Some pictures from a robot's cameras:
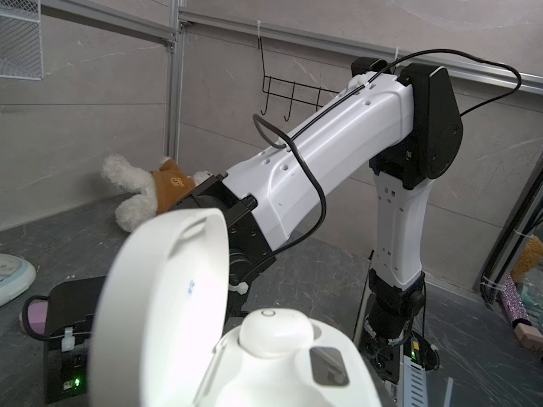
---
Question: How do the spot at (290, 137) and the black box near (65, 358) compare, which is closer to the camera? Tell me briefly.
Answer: the black box near (65, 358)

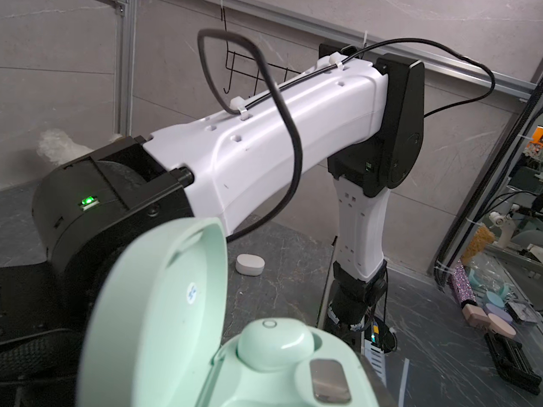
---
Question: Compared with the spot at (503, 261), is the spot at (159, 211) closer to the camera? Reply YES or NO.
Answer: YES

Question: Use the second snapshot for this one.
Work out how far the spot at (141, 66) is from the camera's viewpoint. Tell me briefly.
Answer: 87.3 centimetres.

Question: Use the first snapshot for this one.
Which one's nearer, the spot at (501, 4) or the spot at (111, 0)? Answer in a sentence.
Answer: The spot at (501, 4) is nearer.

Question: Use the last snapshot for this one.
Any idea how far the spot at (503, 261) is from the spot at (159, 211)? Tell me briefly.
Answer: ~129.1 centimetres

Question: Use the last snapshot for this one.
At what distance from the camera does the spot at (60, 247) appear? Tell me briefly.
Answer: Depth: 12.6 centimetres.

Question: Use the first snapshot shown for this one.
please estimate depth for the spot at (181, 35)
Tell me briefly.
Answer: 89.3 centimetres, roughly.

